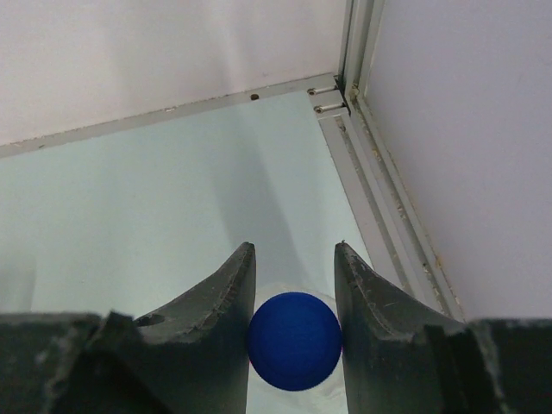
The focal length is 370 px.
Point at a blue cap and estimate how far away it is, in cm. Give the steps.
Location: (295, 335)
Endpoints: (294, 292), (294, 390)
Apparent span = 390 − 292 = 98 px
Actual span ≈ 2.7 cm
Depth = focal length × actual span / apparent span = 370 × 2.7 / 98 = 10.2 cm
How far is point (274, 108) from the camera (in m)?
0.453
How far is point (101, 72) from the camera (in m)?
0.391
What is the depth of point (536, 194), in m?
0.242
